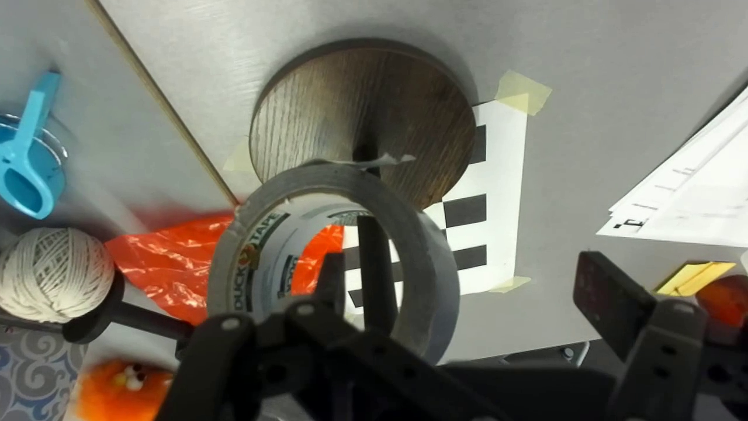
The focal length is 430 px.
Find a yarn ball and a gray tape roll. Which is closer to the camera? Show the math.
Yarn ball: pixel (56, 275), depth: about 32.6 cm
Gray tape roll: pixel (429, 251), depth: about 15.9 cm
Comparison: 15.9 < 32.6
Answer: gray tape roll
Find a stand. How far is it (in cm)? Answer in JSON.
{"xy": [316, 104], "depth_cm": 29.0}
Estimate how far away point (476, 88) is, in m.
0.307
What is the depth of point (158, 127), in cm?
30.4
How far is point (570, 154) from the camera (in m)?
0.363
